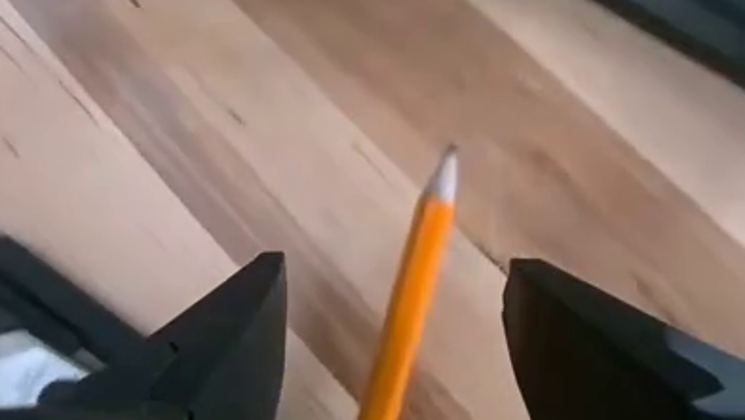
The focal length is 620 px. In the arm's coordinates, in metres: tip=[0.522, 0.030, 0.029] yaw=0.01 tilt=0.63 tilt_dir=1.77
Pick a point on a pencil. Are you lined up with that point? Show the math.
Pencil: at (407, 322)
Spot straight below the gripper: (408, 284)
Error right in the image: about 0.000 m
Error up in the image: about -0.007 m
Image right, in the arm's axes = (cos(yaw), sin(yaw)) = (cos(0.01), sin(0.01)) = (1.000, 0.010)
Image up, in the arm's axes = (-sin(yaw), cos(yaw)) = (-0.010, 1.000)
Move = error right * image right + error up * image up = 0.000 * (1.000, 0.010) + (-0.007) * (-0.010, 1.000) = (0.000, -0.007) m
New position = tip + move = (0.522, 0.030) + (0.000, -0.007) = (0.522, 0.023) m
Distance to move = sqrt(0.000^2 + (-0.007)^2) = 0.007 m
Lined up (within 0.02 m)? 0.007 < 0.02, so yes
